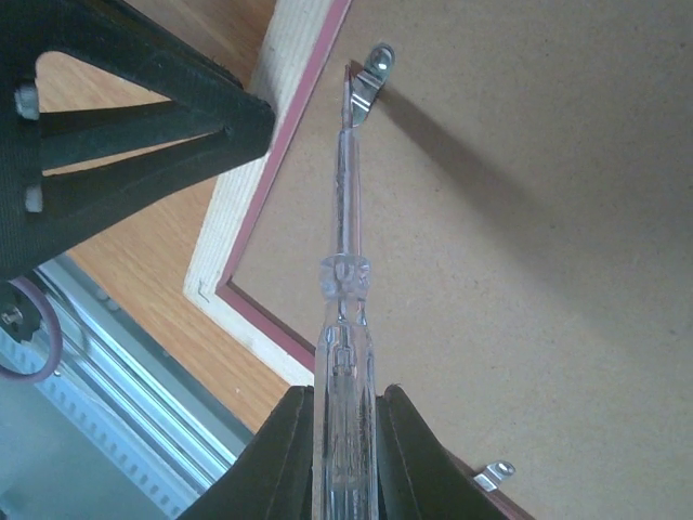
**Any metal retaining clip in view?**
Yes

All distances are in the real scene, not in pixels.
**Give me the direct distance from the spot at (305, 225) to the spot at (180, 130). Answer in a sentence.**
The straight-line distance between the spot at (305, 225) and the spot at (180, 130) is 5.1cm.

